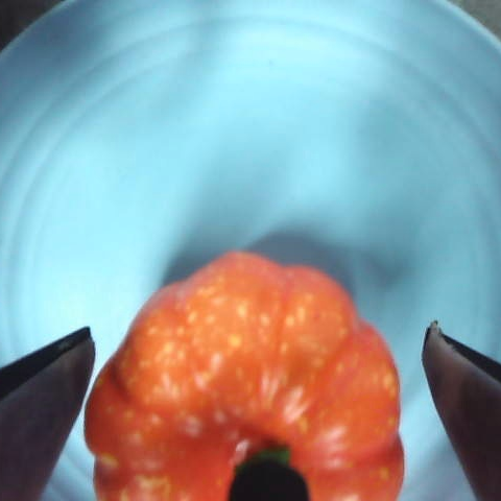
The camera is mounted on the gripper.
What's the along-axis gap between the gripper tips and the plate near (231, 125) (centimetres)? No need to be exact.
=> 5 cm
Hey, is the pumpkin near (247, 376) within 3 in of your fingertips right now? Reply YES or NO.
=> YES
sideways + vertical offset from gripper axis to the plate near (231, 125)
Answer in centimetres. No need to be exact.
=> left 1 cm, up 5 cm
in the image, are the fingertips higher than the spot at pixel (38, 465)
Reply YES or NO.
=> YES
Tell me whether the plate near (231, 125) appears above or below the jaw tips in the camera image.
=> above
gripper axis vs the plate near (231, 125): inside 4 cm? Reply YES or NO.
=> NO
